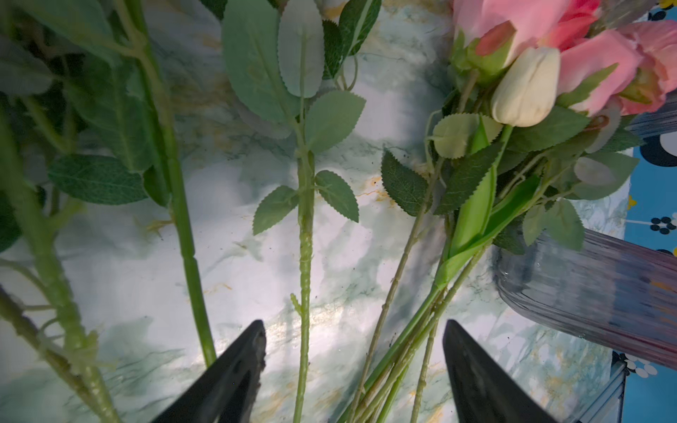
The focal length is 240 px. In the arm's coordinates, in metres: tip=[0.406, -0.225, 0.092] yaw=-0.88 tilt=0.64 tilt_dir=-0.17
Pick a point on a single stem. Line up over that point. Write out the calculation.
Single stem: pixel (304, 365)
Going straight down, the gripper lands at: (304, 281)
Offset right in the picture ≈ 0.001 m
Offset up in the picture ≈ -0.055 m
Picture right, in the arm's axes = (cos(yaw), sin(yaw)) = (cos(-0.88), sin(-0.88)) = (0.637, -0.771)
Picture up, in the arm's axes = (-sin(yaw), cos(yaw)) = (0.771, 0.637)
Move = offset right × picture right + offset up × picture up = 0.001 × (0.637, -0.771) + (-0.055) × (0.771, 0.637) = (-0.042, -0.036) m
Target = tip + move = (0.406, -0.225) + (-0.042, -0.036) = (0.364, -0.261) m
Distance to move = √((-0.042)² + (-0.036)²) = 0.055 m
Lined up before the move (within 0.02 m)? 0.055 ≥ 0.02, so no
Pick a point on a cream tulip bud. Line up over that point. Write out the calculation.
Cream tulip bud: pixel (524, 87)
Going straight down, the gripper lands at: (304, 281)
Offset right in the picture ≈ 0.125 m
Offset up in the picture ≈ 0.111 m
Picture right, in the arm's axes = (cos(yaw), sin(yaw)) = (cos(-0.88), sin(-0.88)) = (0.637, -0.771)
Picture up, in the arm's axes = (-sin(yaw), cos(yaw)) = (0.771, 0.637)
Move = offset right × picture right + offset up × picture up = 0.125 × (0.637, -0.771) + 0.111 × (0.771, 0.637) = (0.165, -0.026) m
Target = tip + move = (0.406, -0.225) + (0.165, -0.026) = (0.571, -0.251) m
Distance to move = √(0.165² + (-0.026)²) = 0.167 m
Lined up before the move (within 0.02 m)? 0.167 ≥ 0.02, so no
